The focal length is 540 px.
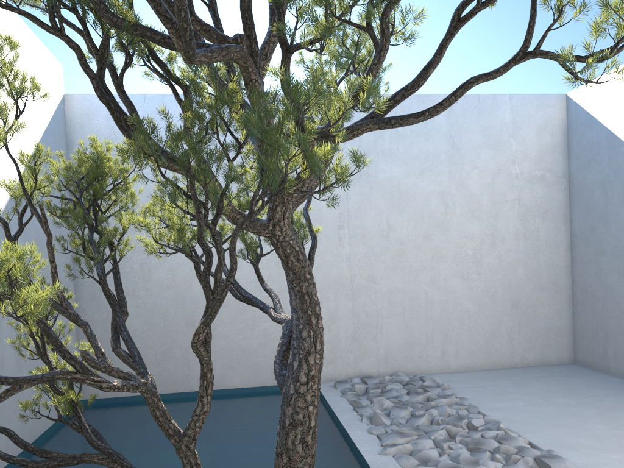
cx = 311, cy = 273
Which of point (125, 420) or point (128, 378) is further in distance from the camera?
point (125, 420)

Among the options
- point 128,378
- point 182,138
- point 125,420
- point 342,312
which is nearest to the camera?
point 182,138

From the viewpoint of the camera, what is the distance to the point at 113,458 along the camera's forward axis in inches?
87.2

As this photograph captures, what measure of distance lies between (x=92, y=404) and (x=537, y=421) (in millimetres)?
3727

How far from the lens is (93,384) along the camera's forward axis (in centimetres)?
181

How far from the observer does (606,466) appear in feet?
9.51

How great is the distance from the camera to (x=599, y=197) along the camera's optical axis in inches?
199

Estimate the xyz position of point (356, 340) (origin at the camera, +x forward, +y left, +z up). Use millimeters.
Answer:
(5222, -428, -657)

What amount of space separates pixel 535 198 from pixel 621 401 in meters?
2.20

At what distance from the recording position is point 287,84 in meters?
1.32

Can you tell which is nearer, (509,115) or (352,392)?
(352,392)

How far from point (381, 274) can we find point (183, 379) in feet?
6.97

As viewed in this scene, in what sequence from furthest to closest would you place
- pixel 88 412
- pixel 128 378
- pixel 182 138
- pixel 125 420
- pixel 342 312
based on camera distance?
pixel 342 312, pixel 88 412, pixel 125 420, pixel 128 378, pixel 182 138

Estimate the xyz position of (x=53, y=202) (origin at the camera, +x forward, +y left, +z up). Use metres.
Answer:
(4.40, 2.11, 0.58)

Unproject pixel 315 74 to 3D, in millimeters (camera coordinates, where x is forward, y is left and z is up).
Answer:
(1273, -8, 470)

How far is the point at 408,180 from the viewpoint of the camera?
5.27 m

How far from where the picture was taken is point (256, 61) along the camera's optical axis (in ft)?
5.57

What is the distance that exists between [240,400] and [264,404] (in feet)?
0.95

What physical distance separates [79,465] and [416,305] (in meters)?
3.27

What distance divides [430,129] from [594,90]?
5.03ft

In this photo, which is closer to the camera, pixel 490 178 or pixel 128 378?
pixel 128 378

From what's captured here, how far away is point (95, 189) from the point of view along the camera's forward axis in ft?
8.17

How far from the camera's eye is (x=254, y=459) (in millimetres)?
3361
